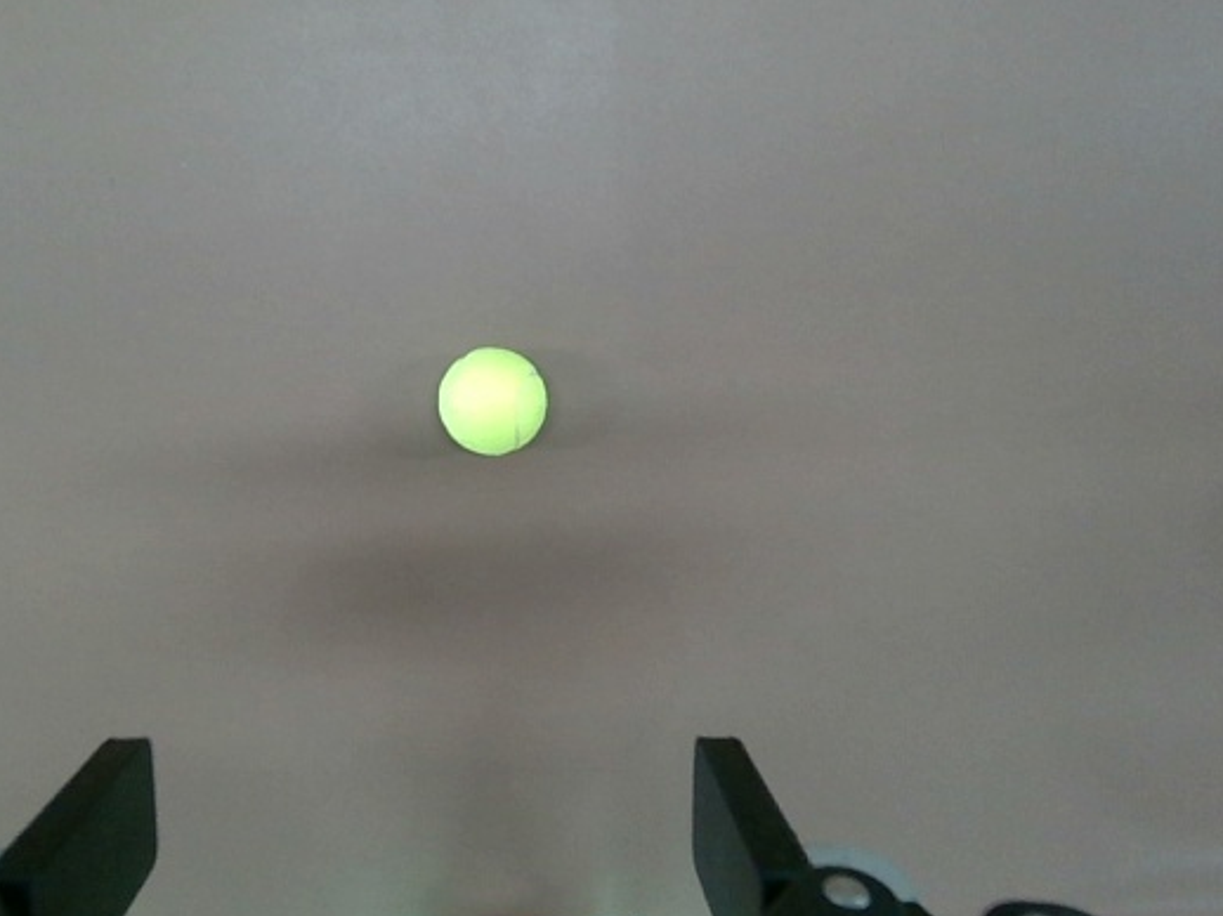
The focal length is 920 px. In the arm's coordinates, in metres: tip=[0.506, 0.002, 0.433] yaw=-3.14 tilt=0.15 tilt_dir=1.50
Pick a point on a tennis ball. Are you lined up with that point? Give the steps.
Tennis ball: pixel (494, 402)
Going straight down, the gripper lands at: (474, 351)
Offset right in the picture ≈ 0.012 m
Offset up in the picture ≈ -0.026 m
Picture right, in the arm's axes = (cos(yaw), sin(yaw)) = (cos(-3.14), sin(-3.14)) = (-1.000, -0.002)
Picture up, in the arm's axes = (-sin(yaw), cos(yaw)) = (0.002, -1.000)
Move = offset right * picture right + offset up * picture up = 0.012 * (-1.000, -0.002) + (-0.026) * (0.002, -1.000) = (-0.012, 0.026) m
New position = tip + move = (0.506, 0.002) + (-0.012, 0.026) = (0.494, 0.028) m
Length of the move = sqrt((-0.012)^2 + 0.026^2) = 0.029 m
Lined up (within 0.02 m)? 0.029 >= 0.02, so no
